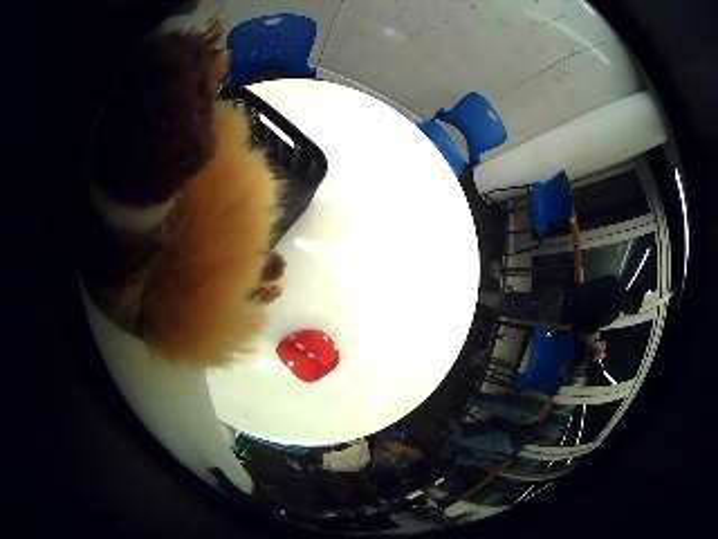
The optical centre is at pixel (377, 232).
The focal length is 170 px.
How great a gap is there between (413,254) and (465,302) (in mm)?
272

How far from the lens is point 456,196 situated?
22.69 inches

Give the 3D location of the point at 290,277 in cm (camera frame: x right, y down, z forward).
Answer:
(-17.8, 9.7, 30.7)

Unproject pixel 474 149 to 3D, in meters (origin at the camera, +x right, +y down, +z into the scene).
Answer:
(0.698, -0.585, 1.057)

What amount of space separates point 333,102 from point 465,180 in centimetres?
194.0

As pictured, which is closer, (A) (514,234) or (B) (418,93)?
(B) (418,93)

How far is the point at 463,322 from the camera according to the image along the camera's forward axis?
48.5cm

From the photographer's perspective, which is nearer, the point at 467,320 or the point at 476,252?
the point at 467,320

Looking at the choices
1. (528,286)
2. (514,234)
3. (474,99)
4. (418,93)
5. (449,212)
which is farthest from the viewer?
(514,234)

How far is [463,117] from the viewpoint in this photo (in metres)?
0.988

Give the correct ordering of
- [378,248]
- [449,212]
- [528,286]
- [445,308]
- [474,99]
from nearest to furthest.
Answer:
[378,248], [445,308], [449,212], [474,99], [528,286]

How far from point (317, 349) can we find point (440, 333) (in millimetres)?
358

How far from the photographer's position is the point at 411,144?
528 mm

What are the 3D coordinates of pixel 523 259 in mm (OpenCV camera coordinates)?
(2158, 449, 1988)

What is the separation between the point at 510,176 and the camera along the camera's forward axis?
142.8 centimetres

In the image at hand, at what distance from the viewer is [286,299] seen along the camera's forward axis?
0.293 m

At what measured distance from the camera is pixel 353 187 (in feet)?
1.327

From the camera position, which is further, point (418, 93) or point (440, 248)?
point (418, 93)

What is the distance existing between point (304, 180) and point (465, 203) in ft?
1.827

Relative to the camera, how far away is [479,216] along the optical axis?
1888 mm

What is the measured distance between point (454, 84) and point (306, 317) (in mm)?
2018

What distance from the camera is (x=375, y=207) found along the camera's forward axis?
0.420m

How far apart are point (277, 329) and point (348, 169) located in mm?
396
